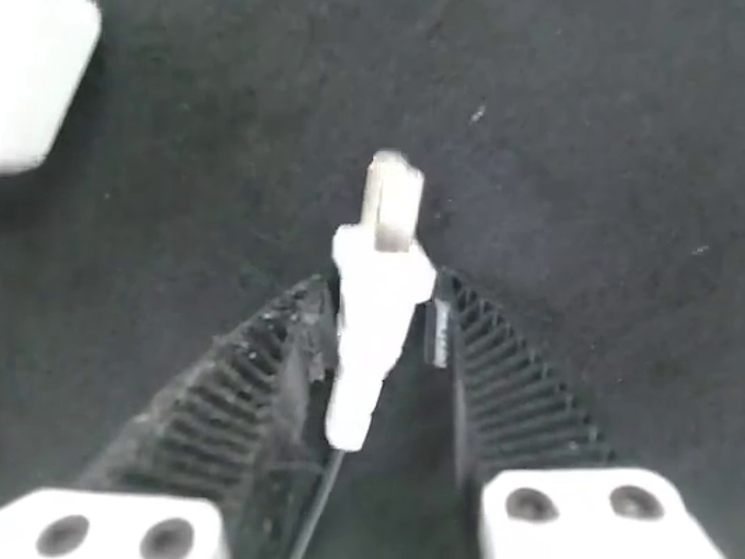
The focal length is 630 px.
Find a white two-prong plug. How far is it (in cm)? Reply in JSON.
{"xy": [371, 309], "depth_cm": 10.5}
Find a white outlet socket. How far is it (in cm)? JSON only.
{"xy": [11, 56], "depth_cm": 8.9}
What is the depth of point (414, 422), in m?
0.131
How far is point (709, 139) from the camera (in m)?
0.133
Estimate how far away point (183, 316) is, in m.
0.120
